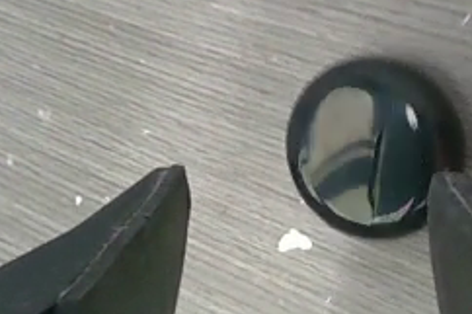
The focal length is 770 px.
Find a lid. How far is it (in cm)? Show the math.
Position in the image: (373, 125)
Edges: (323, 217), (420, 73)
Size in pixels = sqrt((420 - 323)^2 + (217 - 73)^2) = 174 px
True size ≈ 4.5 cm
Depth = focal length * true size / size in pixels = 770 * 4.5 / 174 = 19.9 cm
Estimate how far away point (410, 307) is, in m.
0.211
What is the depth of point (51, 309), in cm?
8.1
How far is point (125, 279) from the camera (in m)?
0.108
